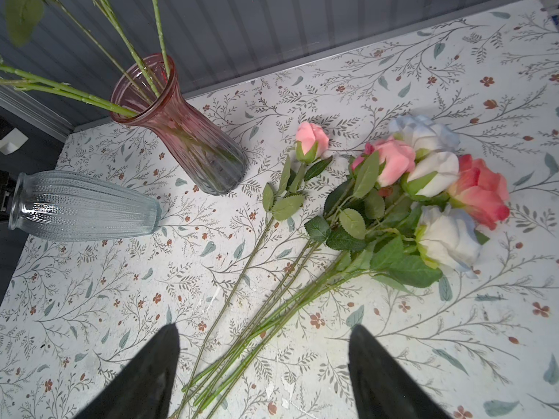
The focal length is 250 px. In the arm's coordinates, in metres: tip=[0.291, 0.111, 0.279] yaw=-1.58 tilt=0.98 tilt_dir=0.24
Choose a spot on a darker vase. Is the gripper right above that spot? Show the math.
Darker vase: at (211, 157)
Where the gripper would land: (332, 332)
Offset right in the picture: about -0.142 m
Offset up in the picture: about 0.228 m
Picture right, in the arm's axes = (cos(yaw), sin(yaw)) = (cos(-1.58), sin(-1.58)) = (-0.009, -1.000)
Picture up, in the arm's axes = (-sin(yaw), cos(yaw)) = (1.000, -0.009)
Move = offset right * picture right + offset up * picture up = -0.142 * (-0.009, -1.000) + 0.228 * (1.000, -0.009) = (0.229, 0.140) m
New position = tip + move = (0.291, 0.111) + (0.229, 0.140) = (0.520, 0.251) m
Length of the move = sqrt(0.229^2 + 0.140^2) = 0.268 m
Lined up (within 0.02 m)? 0.268 >= 0.02, so no
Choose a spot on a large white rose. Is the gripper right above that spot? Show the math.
Large white rose: at (447, 241)
Where the gripper would land: (332, 332)
Offset right in the picture: about 0.138 m
Offset up in the picture: about 0.081 m
Picture right, in the arm's axes = (cos(yaw), sin(yaw)) = (cos(-1.58), sin(-1.58)) = (-0.009, -1.000)
Picture up, in the arm's axes = (-sin(yaw), cos(yaw)) = (1.000, -0.009)
Move = offset right * picture right + offset up * picture up = 0.138 * (-0.009, -1.000) + 0.081 * (1.000, -0.009) = (0.080, -0.139) m
New position = tip + move = (0.291, 0.111) + (0.080, -0.139) = (0.371, -0.028) m
Length of the move = sqrt(0.080^2 + (-0.139)^2) = 0.160 m
Lined up (within 0.02 m)? 0.160 >= 0.02, so no
